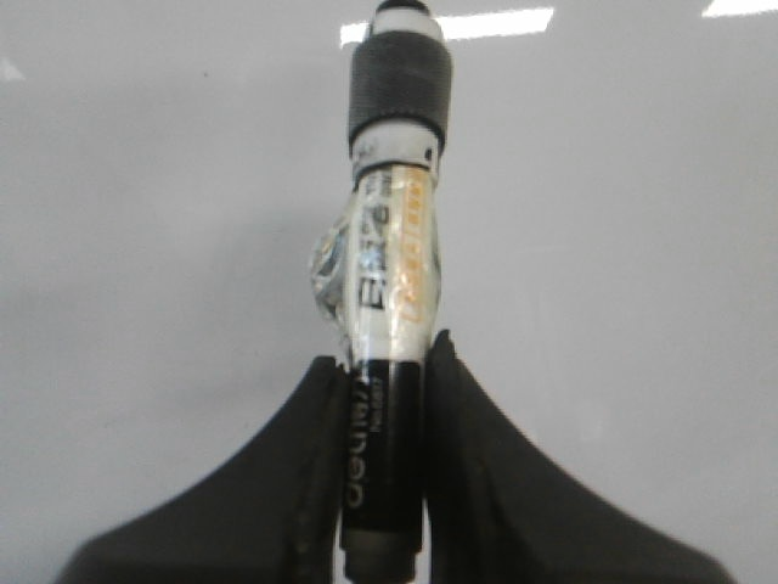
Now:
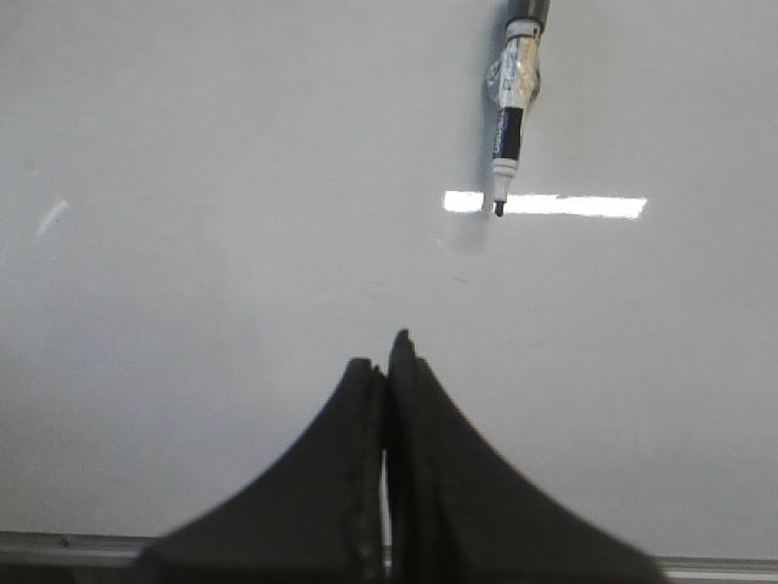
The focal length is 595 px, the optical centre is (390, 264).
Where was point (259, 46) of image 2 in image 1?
out of view
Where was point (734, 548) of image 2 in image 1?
out of view
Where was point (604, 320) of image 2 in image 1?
hidden
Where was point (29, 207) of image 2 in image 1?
out of view
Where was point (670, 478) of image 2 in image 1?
out of view
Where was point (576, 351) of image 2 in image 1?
hidden
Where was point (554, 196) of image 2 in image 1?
hidden
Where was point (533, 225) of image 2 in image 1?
hidden
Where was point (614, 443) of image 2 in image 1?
out of view
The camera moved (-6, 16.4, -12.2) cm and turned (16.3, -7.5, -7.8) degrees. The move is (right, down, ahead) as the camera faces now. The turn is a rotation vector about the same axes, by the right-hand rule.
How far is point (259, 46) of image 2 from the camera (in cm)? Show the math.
In image 1: out of view, so can't triangulate
Estimated depth ≈ 34.3 cm
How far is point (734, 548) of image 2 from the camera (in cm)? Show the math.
In image 1: out of view, so can't triangulate
Estimated depth ≈ 34.6 cm
